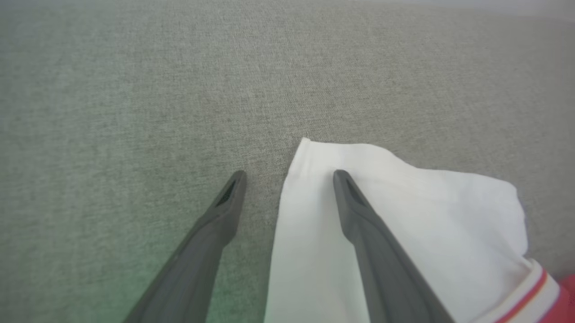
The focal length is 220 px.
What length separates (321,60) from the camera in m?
0.130

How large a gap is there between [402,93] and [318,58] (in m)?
0.057

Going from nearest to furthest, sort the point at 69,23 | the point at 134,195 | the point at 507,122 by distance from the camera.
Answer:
the point at 134,195 → the point at 69,23 → the point at 507,122

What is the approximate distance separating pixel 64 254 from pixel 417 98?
0.619ft

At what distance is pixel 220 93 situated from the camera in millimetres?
109

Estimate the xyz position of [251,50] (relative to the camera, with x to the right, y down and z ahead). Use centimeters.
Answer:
(-2.1, -6.9, 12.2)

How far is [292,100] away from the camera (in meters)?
0.116

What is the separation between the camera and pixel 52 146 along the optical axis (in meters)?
0.083

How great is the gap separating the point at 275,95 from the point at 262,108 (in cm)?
1.1

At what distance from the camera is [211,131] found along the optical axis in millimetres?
101

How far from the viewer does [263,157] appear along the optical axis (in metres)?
0.101

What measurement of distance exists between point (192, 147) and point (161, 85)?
1.47 inches

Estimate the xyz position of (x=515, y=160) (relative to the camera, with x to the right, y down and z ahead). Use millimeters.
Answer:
(146, -7, 133)

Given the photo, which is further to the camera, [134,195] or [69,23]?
[69,23]

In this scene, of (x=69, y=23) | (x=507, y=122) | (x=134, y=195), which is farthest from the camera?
(x=507, y=122)

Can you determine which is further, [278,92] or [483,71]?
[483,71]

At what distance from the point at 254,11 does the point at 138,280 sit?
0.155m

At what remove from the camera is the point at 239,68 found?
11.6 cm

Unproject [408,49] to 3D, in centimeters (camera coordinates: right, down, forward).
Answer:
(8.6, -8.8, 15.2)

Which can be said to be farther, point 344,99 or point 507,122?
point 507,122

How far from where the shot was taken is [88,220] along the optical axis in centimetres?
7.7

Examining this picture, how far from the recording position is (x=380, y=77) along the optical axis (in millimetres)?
135

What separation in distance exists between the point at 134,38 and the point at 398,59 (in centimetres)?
16.0
